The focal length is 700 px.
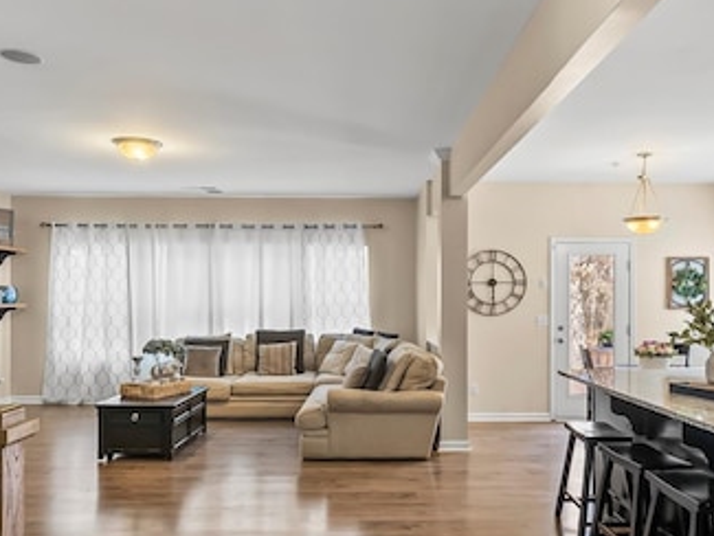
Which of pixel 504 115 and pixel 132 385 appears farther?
pixel 132 385

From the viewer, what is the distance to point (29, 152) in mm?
6269

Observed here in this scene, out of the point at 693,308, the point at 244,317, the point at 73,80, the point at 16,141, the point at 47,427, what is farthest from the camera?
the point at 244,317

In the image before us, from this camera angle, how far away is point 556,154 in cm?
625

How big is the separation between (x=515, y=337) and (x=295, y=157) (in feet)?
10.3

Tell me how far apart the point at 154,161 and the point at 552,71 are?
15.2ft

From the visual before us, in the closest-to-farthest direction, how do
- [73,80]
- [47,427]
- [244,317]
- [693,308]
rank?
[693,308]
[73,80]
[47,427]
[244,317]

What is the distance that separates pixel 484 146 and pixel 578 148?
194 cm

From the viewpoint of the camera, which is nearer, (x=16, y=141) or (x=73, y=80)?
(x=73, y=80)

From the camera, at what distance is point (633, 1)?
2113 mm

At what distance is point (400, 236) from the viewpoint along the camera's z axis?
8885mm

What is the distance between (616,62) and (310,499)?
3228mm

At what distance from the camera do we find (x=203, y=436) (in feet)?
21.9

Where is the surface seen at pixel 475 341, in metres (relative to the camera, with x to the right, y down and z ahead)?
(1.31, 0.81, 7.64)

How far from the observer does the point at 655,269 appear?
7.69 meters

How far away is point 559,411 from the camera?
7479mm

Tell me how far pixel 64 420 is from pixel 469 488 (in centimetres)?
476

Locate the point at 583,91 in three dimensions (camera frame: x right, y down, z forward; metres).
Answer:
(1.40, -1.09, 4.34)

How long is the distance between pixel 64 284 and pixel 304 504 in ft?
18.2

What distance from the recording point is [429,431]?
18.3 ft

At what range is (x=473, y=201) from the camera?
775 cm

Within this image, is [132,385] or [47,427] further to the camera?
[47,427]

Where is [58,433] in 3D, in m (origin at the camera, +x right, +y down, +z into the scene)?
(-2.89, 1.61, 6.81)
